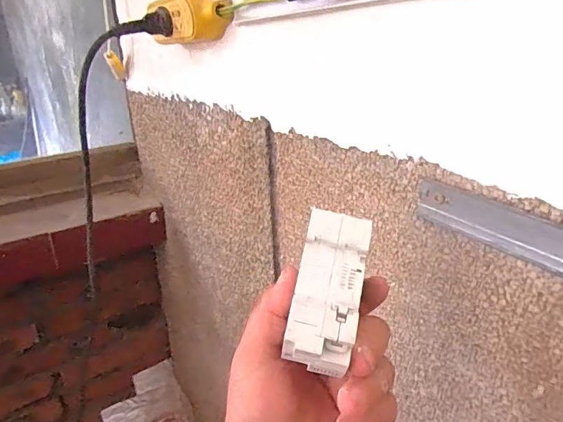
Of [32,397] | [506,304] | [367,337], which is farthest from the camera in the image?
[32,397]

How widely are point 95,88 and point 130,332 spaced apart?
853 millimetres

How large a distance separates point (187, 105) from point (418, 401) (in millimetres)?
483

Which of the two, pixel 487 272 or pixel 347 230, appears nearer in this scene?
pixel 347 230

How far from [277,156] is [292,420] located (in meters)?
0.304

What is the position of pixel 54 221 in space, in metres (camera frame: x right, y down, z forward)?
(-0.431, 0.020, 0.837)

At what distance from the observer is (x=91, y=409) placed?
996 mm

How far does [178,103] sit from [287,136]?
0.269 metres

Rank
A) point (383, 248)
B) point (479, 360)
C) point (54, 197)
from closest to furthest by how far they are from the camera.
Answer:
point (479, 360)
point (383, 248)
point (54, 197)

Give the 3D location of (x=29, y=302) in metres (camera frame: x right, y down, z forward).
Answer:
(-0.486, 0.176, 0.849)

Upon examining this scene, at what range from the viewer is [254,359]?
259 millimetres

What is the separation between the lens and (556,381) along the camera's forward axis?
0.980ft

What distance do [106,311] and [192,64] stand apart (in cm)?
60.7

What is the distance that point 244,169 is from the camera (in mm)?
567

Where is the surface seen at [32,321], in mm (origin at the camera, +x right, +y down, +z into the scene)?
(-492, 218, 870)

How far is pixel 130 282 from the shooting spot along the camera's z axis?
96.2 cm

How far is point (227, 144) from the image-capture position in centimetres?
58.5

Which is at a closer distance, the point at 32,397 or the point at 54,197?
the point at 54,197

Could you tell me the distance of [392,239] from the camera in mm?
388

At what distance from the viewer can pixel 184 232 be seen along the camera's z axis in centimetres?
78.3

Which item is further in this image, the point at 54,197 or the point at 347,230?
the point at 54,197

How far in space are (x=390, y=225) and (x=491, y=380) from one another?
0.471ft

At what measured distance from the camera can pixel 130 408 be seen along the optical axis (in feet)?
3.451
